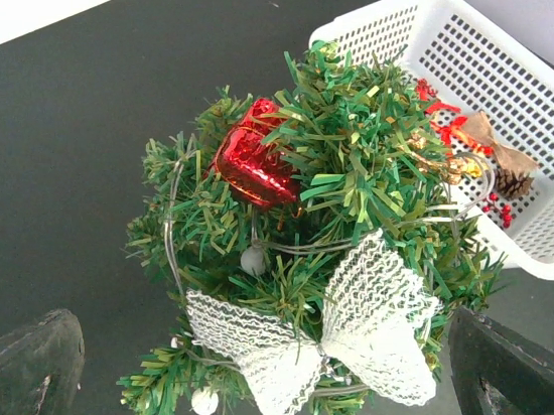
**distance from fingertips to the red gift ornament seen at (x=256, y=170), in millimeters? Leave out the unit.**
76

